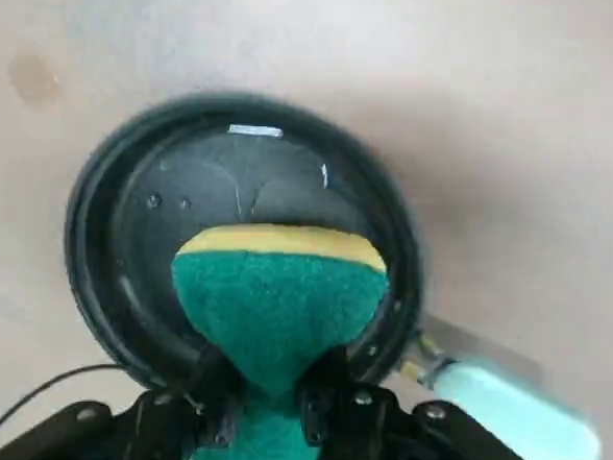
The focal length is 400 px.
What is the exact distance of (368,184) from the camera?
170mm

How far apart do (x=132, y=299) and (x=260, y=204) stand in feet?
0.29

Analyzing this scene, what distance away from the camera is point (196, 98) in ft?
0.54

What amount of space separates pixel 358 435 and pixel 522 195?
13.3cm

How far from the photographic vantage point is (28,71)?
0.19 metres

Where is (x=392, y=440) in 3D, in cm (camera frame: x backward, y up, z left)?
(-9.6, -5.0, -2.0)

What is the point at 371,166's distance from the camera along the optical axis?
0.516ft

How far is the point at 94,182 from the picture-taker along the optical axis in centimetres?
17.9

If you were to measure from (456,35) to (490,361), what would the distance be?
153mm

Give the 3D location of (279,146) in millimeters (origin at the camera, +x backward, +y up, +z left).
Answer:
(-180, 37, 12)

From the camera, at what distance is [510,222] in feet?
0.59

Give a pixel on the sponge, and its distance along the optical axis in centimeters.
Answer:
(273, 290), 12.4 centimeters

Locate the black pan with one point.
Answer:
[144,213]

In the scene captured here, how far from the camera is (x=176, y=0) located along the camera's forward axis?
169 millimetres

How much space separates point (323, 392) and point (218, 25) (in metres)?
0.15

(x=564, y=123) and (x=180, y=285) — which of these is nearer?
(x=180, y=285)

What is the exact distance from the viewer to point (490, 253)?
0.18 metres

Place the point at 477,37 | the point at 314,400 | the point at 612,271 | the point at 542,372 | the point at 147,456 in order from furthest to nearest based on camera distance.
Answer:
1. the point at 542,372
2. the point at 612,271
3. the point at 477,37
4. the point at 314,400
5. the point at 147,456

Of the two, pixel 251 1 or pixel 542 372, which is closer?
pixel 251 1
